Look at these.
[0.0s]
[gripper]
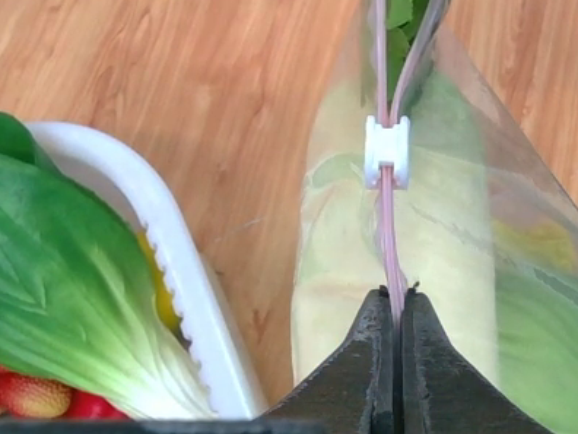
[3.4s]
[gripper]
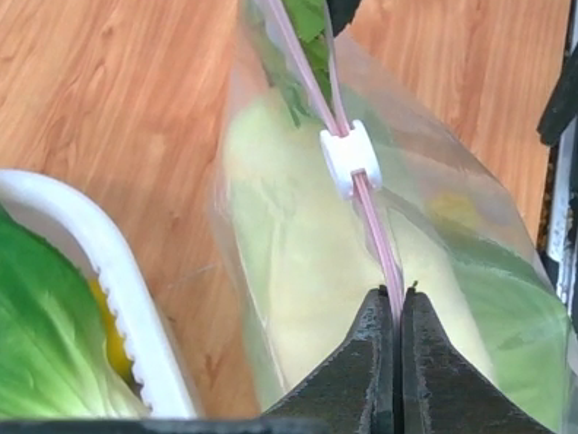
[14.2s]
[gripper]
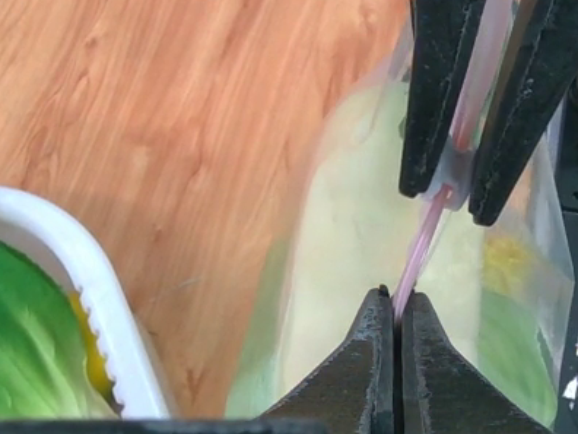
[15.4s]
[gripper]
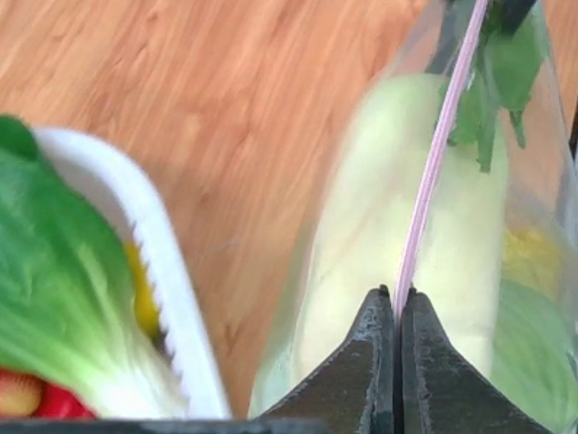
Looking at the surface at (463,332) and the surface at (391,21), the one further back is the surface at (391,21).
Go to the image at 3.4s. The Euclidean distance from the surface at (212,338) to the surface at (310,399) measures 373 mm.
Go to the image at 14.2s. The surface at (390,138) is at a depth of 172 mm.
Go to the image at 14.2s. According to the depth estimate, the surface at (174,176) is 498 mm from the camera.
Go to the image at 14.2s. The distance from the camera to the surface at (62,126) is 530 mm.
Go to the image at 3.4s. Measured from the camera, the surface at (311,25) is 142 mm away.
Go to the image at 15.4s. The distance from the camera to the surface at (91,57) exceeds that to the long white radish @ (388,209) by 415 mm.
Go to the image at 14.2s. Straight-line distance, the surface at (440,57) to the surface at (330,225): 76 mm.
